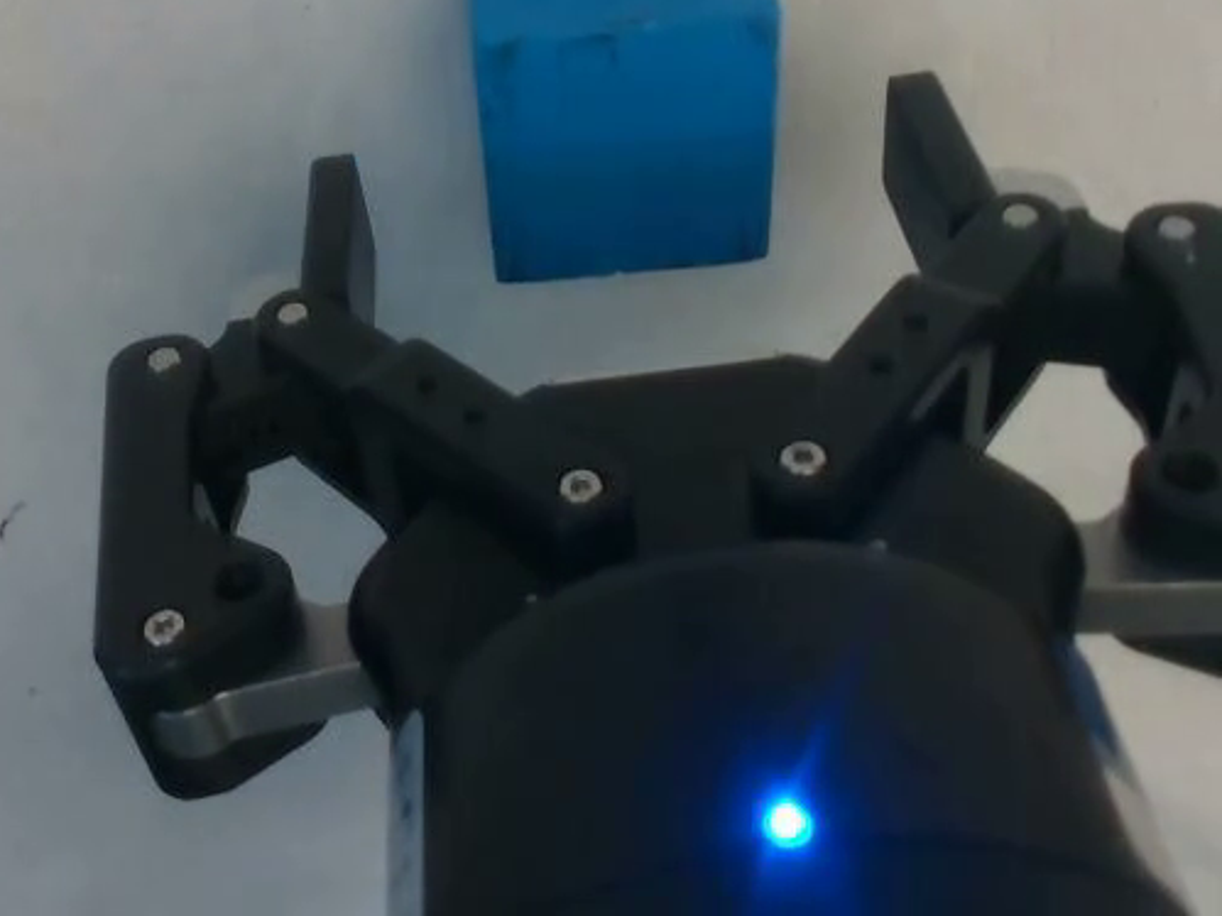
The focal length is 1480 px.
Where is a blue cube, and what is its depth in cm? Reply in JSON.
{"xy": [623, 77], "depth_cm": 23.6}
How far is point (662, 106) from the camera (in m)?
0.239
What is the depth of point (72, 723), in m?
0.428
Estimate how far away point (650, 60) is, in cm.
23.4
